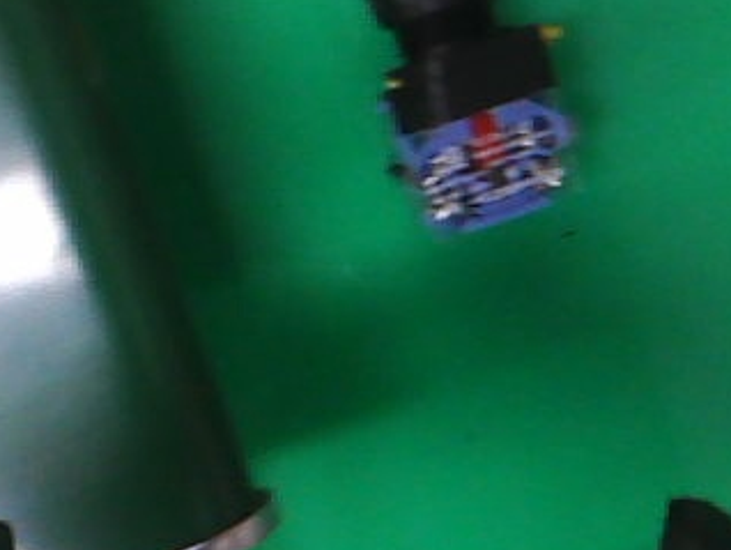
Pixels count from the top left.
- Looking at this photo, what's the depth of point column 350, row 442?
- ~26.4 cm
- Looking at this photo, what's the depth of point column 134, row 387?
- ~19.1 cm
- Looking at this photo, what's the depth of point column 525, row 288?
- ~26.7 cm
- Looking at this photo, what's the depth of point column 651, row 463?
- ~27.3 cm
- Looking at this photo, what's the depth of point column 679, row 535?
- ~10.8 cm
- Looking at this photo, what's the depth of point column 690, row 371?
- ~27.3 cm
